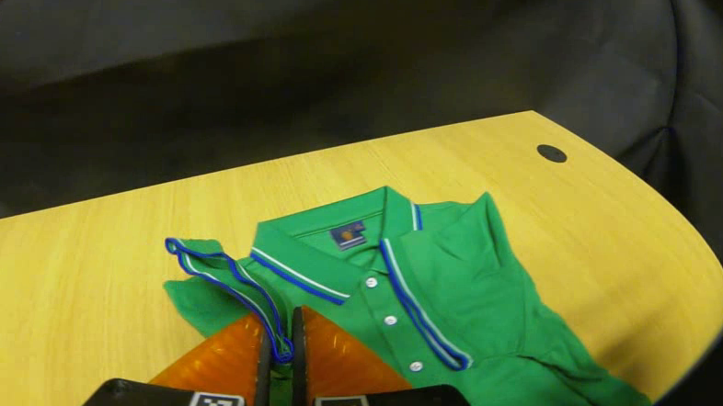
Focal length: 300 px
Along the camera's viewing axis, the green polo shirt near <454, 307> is 18 cm out.
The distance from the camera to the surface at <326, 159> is 32 cm.
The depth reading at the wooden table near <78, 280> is 16 cm.
